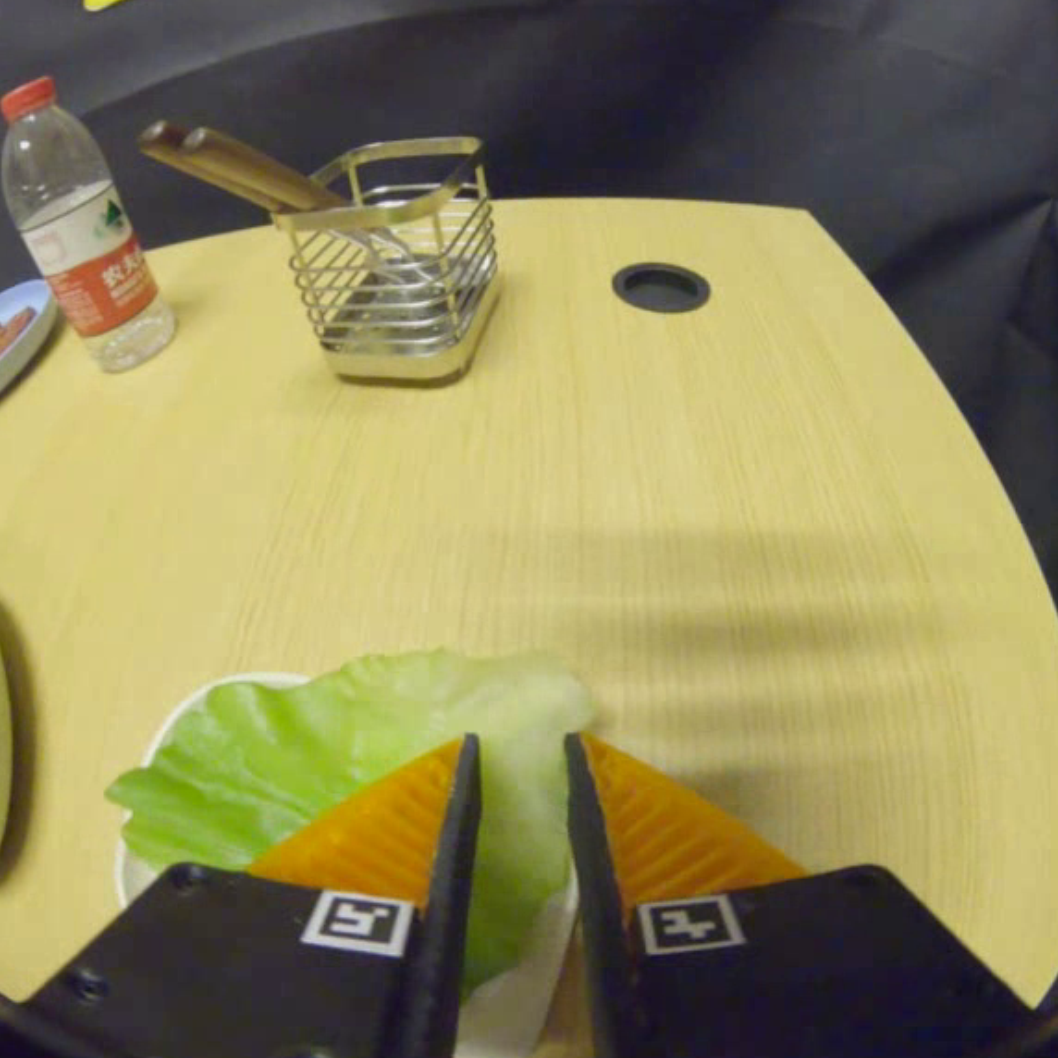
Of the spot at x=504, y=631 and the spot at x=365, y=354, the spot at x=365, y=354 is higher.
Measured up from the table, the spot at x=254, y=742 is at two centimetres.
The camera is eighteen centimetres above the table.
